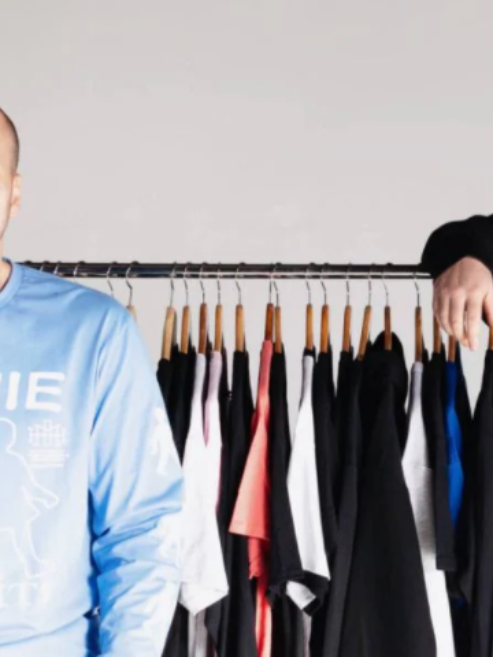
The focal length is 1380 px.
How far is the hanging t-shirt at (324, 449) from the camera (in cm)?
256.4
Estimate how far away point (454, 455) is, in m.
2.570
